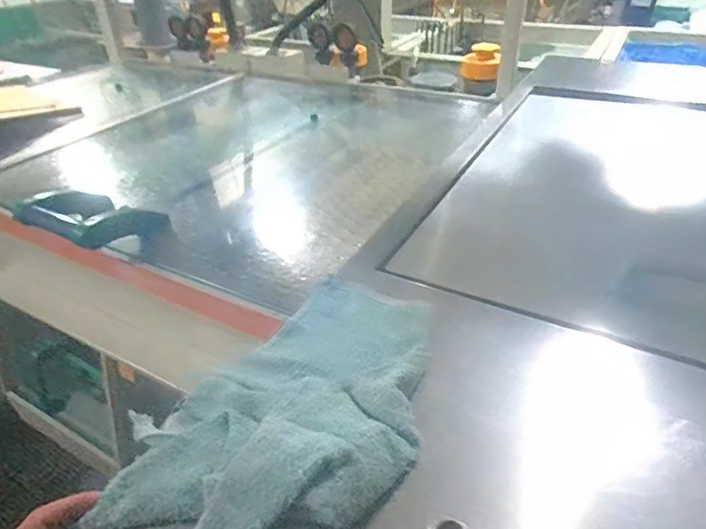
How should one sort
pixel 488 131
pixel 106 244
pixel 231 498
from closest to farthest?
pixel 231 498
pixel 106 244
pixel 488 131

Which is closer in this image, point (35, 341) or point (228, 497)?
point (228, 497)

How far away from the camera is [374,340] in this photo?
0.494 metres

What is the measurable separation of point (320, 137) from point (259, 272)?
0.637m

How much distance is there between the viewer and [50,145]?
1226mm

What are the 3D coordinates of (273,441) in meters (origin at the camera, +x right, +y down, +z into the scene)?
(-0.061, 0.135, 0.374)

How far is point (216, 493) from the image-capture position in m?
0.355

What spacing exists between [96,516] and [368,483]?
0.655ft

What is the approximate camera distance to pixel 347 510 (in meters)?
0.342

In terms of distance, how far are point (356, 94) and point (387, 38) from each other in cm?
118.0

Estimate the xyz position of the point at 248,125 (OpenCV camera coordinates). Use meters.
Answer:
(-0.319, -0.425, 1.499)

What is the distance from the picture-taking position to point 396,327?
512 millimetres

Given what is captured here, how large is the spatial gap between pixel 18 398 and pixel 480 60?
1434mm

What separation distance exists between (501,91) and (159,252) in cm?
91.8

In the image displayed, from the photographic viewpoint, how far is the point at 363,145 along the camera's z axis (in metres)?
1.368

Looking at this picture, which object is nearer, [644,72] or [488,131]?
[488,131]

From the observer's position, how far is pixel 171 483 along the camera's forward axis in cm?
37.1

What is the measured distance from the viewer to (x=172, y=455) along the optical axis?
0.389m

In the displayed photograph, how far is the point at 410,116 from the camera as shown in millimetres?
1357

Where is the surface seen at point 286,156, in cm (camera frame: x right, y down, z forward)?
(-15.8, -25.6, 116.8)

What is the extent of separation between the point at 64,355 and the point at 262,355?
0.762m

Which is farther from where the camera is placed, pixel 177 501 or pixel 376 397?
pixel 376 397

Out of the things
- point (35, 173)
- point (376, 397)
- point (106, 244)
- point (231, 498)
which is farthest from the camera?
point (35, 173)
